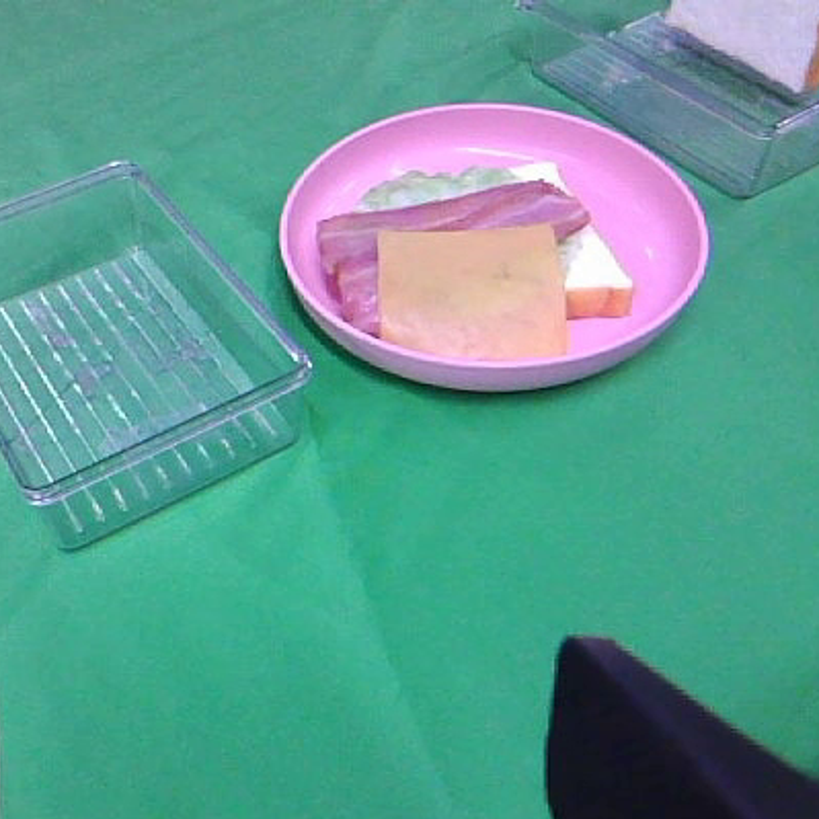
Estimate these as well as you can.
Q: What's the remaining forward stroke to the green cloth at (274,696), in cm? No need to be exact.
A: Roughly 23cm.
